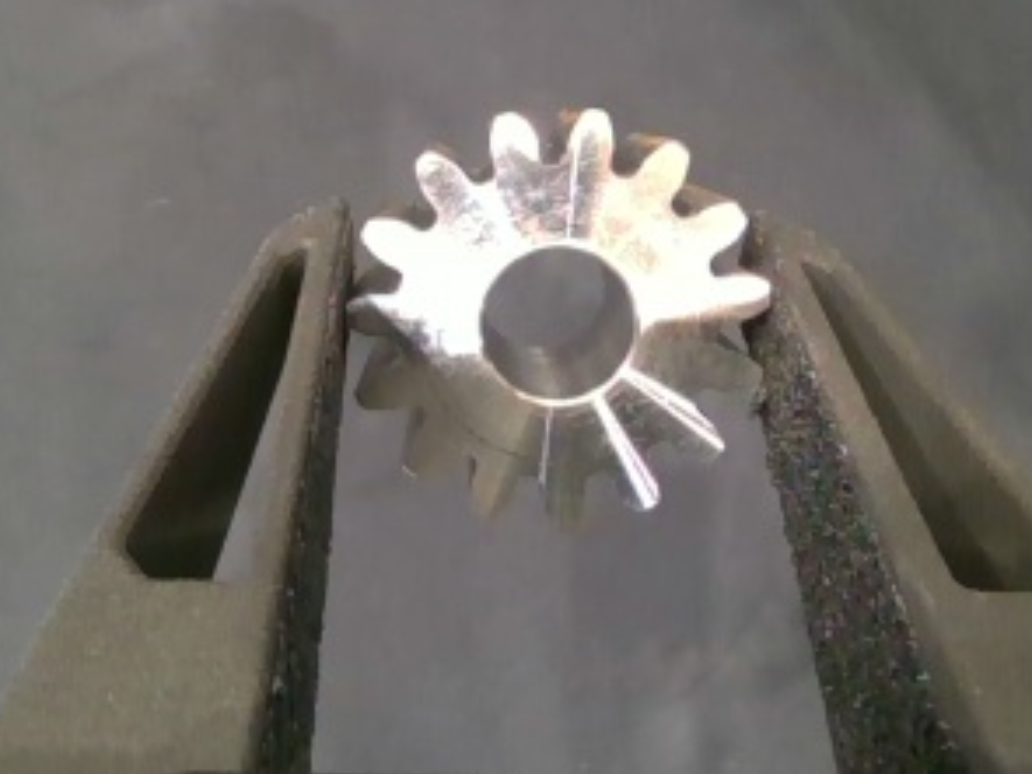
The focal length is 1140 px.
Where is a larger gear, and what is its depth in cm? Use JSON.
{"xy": [547, 415], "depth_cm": 11.0}
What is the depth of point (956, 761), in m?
0.068
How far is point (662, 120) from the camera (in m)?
0.275
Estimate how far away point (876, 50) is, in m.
0.278
